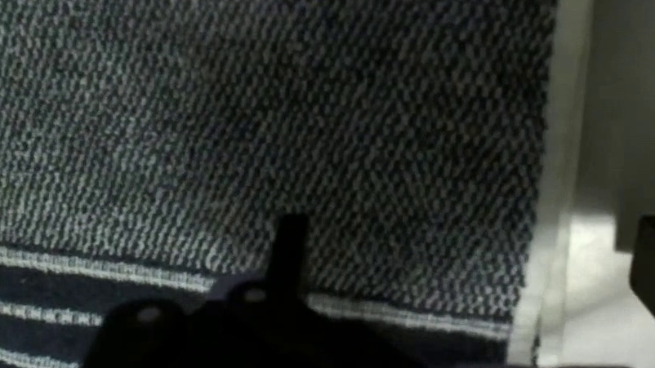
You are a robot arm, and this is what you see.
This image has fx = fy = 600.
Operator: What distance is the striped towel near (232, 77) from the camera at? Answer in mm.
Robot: About 176 millimeters.
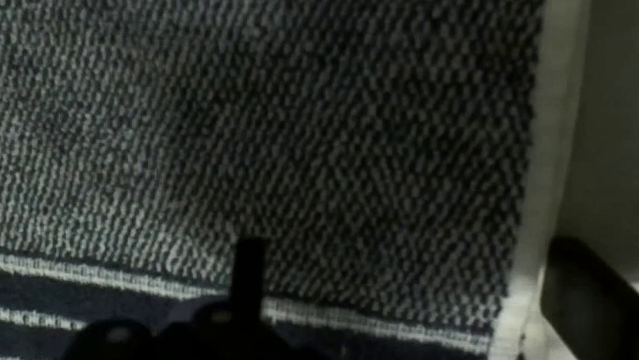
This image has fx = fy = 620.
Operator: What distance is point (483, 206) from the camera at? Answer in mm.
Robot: About 158 millimeters.
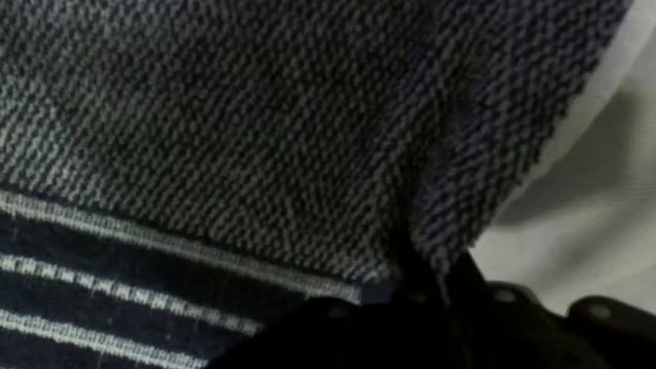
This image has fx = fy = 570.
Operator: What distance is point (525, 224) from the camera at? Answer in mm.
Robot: About 191 millimeters.
